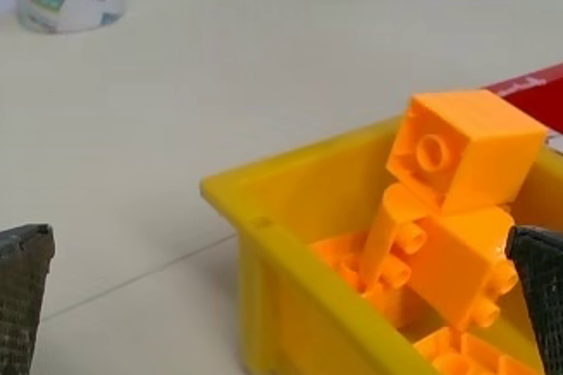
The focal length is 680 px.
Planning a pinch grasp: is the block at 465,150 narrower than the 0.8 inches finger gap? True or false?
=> False.
